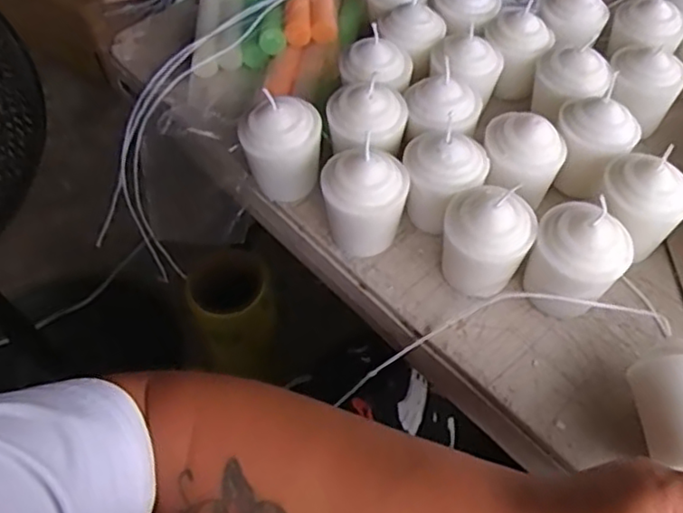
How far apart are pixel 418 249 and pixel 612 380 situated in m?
0.15

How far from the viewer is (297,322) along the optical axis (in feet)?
4.84

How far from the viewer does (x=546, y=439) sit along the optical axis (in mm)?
384

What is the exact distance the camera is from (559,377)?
0.40 meters

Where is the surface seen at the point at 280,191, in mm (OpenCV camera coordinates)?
(-45, -50, 470)

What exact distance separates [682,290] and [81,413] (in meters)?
0.38

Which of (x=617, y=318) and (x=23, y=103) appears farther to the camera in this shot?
(x=23, y=103)

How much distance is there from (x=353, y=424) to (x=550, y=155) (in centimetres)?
22.5

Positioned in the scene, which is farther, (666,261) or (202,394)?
(666,261)

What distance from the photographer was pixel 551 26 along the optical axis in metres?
0.51

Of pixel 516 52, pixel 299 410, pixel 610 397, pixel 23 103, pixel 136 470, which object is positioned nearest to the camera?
pixel 136 470

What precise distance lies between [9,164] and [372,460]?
0.61 m

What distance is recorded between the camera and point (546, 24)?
511 mm

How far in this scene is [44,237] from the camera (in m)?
1.38

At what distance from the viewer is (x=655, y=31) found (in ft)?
1.62

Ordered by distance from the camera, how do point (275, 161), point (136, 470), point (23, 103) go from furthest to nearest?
point (23, 103) > point (275, 161) > point (136, 470)

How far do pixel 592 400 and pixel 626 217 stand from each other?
0.12 m

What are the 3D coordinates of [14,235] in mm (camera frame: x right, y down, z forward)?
(-697, -49, 1378)

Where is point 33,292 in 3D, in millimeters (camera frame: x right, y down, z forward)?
(-624, 69, 1320)

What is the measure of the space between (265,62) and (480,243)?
0.28m

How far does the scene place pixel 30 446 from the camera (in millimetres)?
280

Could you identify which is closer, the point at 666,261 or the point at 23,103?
the point at 666,261

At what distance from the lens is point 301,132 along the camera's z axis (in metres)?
0.43
